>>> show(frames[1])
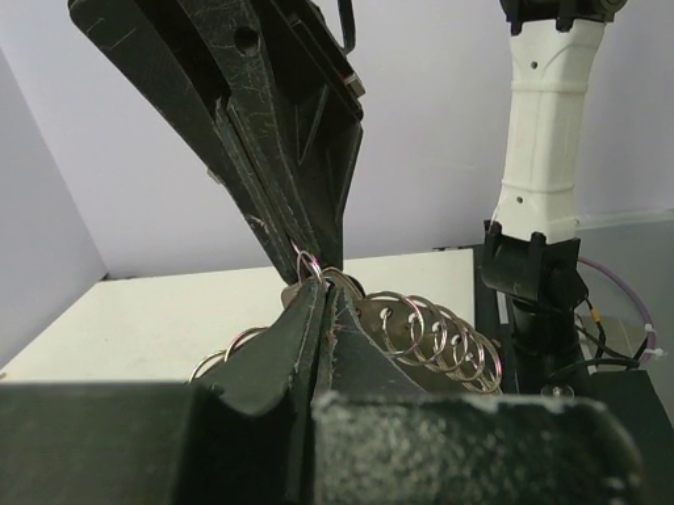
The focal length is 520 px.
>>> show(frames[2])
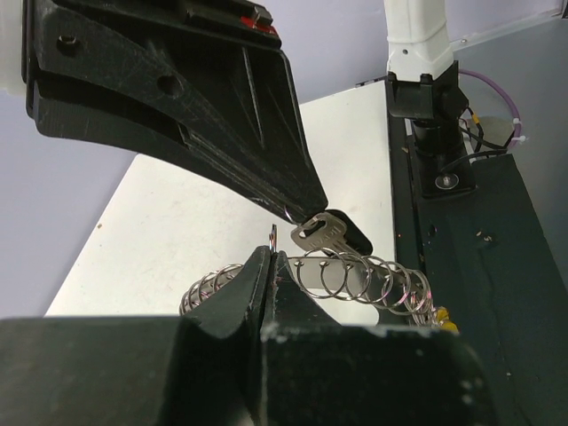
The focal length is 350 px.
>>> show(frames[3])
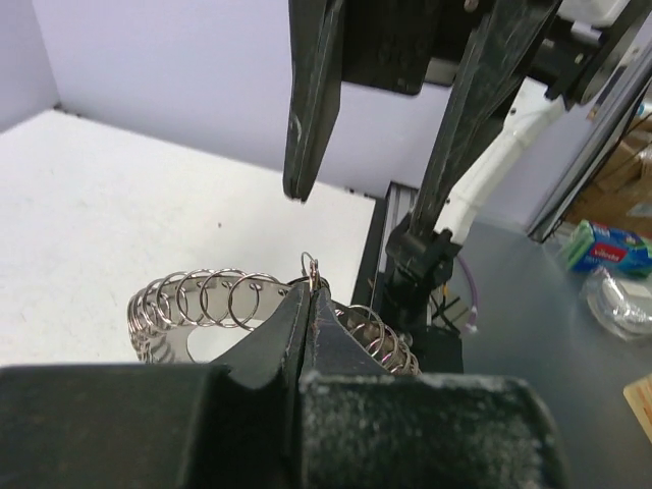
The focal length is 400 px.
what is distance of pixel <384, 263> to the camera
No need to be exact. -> Pixel <384, 263> sits about 660 mm away.
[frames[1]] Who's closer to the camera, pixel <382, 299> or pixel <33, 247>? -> Pixel <382, 299> is nearer.
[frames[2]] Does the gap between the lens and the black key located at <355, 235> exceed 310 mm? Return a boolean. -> false
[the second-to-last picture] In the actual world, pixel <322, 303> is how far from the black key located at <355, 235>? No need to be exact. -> approx 322 mm
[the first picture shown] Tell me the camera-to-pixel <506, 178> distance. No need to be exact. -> I'd say 484 mm.
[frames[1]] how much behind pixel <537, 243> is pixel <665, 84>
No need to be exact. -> Roughly 202 mm farther from the camera.
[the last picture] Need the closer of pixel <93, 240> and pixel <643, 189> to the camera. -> Pixel <93, 240>.
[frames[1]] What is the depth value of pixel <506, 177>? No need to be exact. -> Close to 484 mm.
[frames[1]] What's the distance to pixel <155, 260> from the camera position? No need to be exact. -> I'd estimate 1005 mm.
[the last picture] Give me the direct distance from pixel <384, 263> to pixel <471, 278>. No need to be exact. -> ~145 mm
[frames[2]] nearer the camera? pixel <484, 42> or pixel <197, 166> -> Pixel <197, 166> is closer.
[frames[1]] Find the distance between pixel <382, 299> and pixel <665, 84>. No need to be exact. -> Just about 698 mm.
